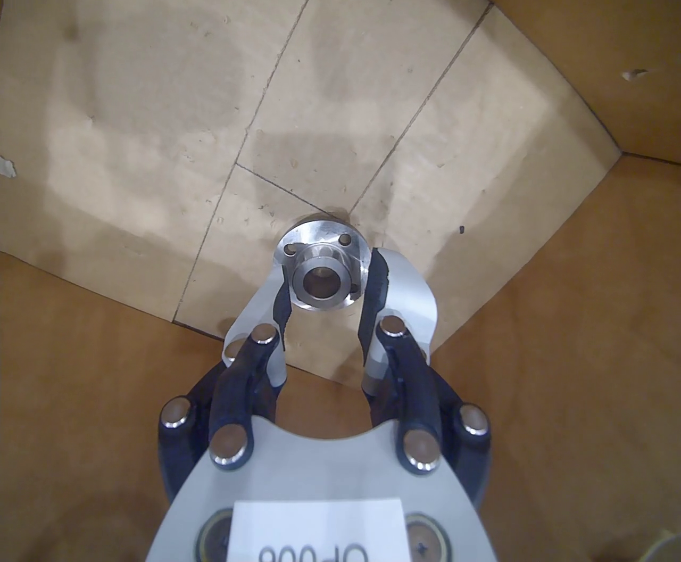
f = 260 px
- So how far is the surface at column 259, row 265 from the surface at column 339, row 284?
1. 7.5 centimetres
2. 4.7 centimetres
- 2
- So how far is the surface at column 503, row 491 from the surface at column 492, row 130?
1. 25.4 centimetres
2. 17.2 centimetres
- 2
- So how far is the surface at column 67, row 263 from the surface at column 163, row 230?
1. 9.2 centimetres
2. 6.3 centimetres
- 2
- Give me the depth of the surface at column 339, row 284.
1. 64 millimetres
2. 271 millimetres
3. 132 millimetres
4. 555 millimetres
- 3
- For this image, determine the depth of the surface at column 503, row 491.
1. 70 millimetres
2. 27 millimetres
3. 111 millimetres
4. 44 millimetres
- 3
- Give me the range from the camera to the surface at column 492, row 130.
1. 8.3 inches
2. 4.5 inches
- 2
